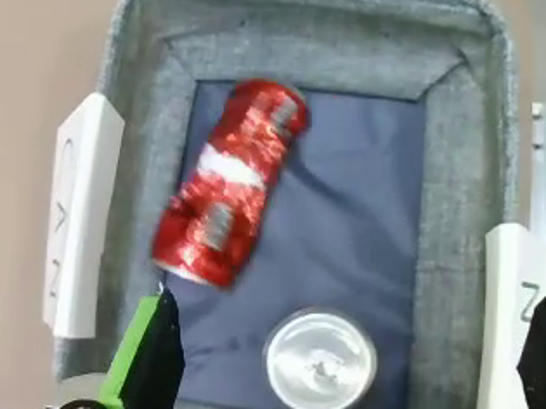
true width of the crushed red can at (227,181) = 4.8 centimetres
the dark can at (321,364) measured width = 5.0 centimetres
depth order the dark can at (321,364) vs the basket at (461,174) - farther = the basket
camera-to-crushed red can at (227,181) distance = 37.9 centimetres
